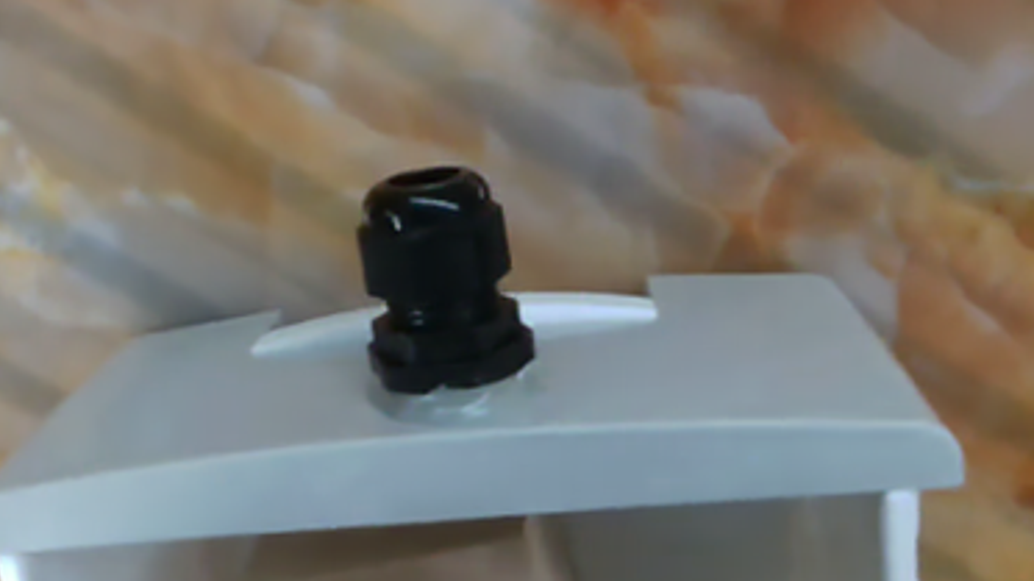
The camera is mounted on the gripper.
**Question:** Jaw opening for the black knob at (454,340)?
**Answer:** 24 mm

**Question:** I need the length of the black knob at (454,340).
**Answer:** 36 mm

